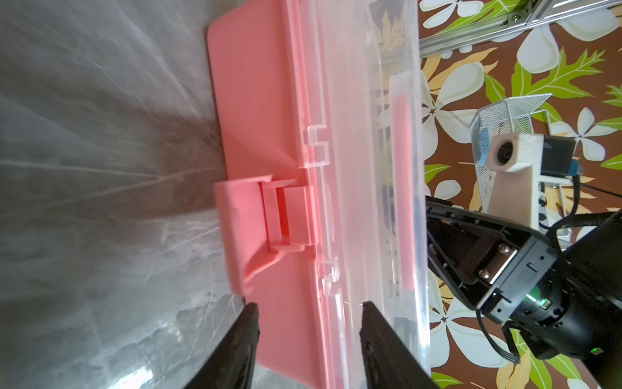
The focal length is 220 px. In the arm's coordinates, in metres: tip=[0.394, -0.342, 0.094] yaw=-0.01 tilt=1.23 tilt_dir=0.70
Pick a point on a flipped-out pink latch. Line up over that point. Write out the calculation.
Flipped-out pink latch: at (264, 208)
Where the gripper would land: (182, 298)
Offset right in the image ≈ 0.009 m
Offset up in the image ≈ 0.048 m
Image right, in the arm's axes = (cos(yaw), sin(yaw)) = (cos(-0.01), sin(-0.01)) = (1.000, -0.010)
Image up, in the arm's axes = (-sin(yaw), cos(yaw)) = (0.010, 1.000)
Move = offset right · image right + offset up · image up = 0.009 · (1.000, -0.010) + 0.048 · (0.010, 1.000) = (0.009, 0.048) m
Goal = tip + move = (0.394, -0.342) + (0.009, 0.048) = (0.403, -0.294) m
Length of the move = √(0.009² + 0.048²) = 0.049 m
Lined up already (within 0.02 m)? 0.049 ≥ 0.02, so no
